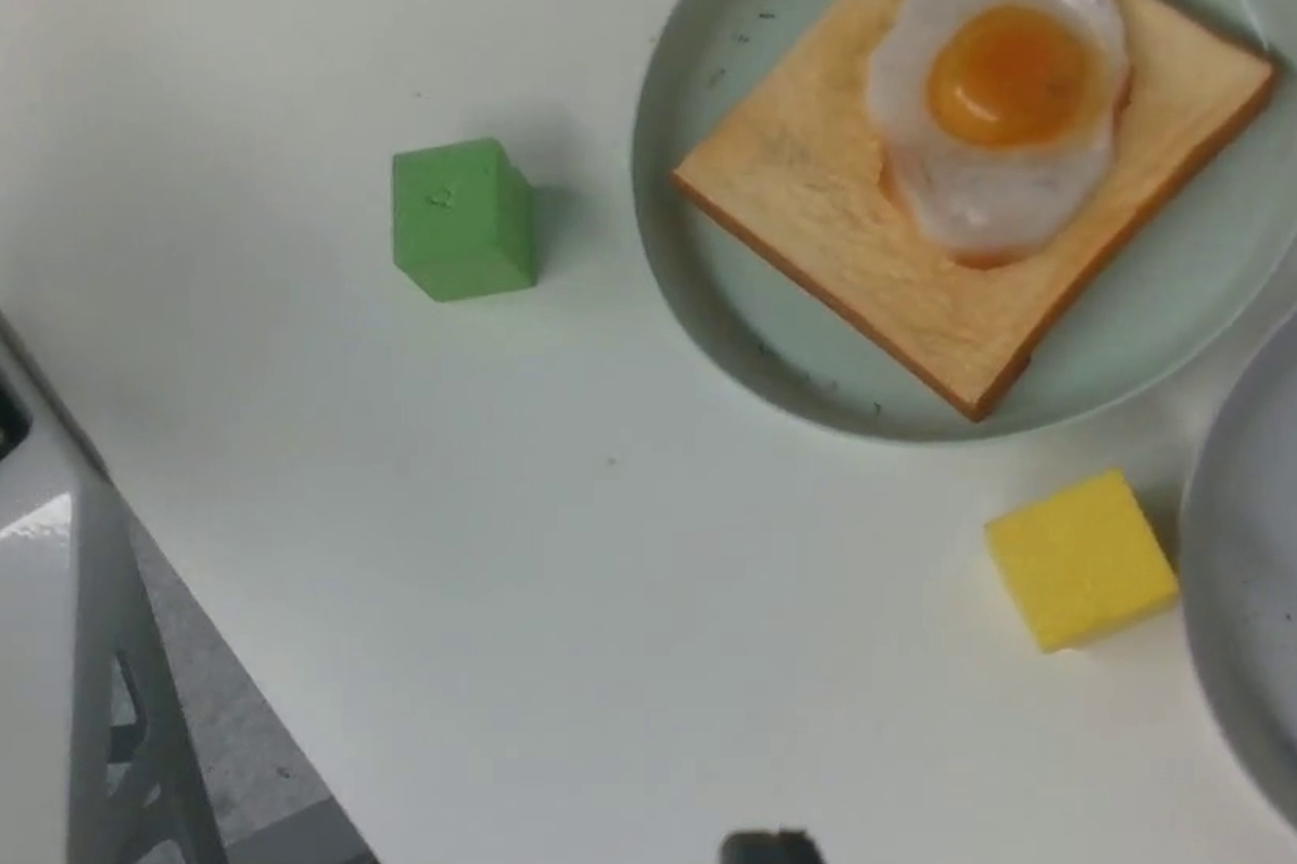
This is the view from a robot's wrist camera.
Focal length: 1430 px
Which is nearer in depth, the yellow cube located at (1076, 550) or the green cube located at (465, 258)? yellow cube
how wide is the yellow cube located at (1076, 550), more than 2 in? no
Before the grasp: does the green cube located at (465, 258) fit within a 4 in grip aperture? yes
